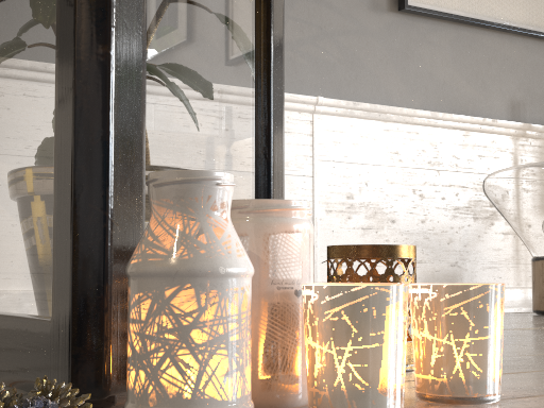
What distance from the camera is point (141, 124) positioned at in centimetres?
80

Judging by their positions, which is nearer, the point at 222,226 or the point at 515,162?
the point at 222,226

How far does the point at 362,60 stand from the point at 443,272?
67cm

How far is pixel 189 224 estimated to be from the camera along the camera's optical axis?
2.11ft

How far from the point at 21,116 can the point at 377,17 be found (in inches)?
76.2

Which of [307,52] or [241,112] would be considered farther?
[307,52]

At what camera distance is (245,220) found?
0.74 metres

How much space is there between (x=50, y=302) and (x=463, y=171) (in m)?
2.19

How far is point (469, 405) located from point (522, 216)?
1.95 metres

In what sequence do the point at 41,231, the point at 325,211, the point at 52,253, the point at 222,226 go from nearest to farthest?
the point at 222,226, the point at 52,253, the point at 41,231, the point at 325,211

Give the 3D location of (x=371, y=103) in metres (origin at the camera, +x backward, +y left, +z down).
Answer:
(-2.69, -0.28, -0.29)

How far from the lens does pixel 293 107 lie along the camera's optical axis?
2523 millimetres

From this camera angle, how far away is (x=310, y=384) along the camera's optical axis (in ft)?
2.27

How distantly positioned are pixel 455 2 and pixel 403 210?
669 millimetres

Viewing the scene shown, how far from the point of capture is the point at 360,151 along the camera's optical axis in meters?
2.65

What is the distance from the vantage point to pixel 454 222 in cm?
283

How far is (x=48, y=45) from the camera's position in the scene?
86cm

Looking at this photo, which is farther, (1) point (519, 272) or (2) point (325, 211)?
(1) point (519, 272)

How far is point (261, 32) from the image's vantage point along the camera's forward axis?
129 centimetres

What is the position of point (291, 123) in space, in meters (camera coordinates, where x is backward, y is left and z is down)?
(-2.53, -0.05, -0.22)

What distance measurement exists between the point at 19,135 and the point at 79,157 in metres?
0.22

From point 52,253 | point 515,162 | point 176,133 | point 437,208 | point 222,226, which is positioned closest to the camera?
point 222,226

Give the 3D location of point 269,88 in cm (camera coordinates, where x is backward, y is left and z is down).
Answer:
(-129, 0, -16)
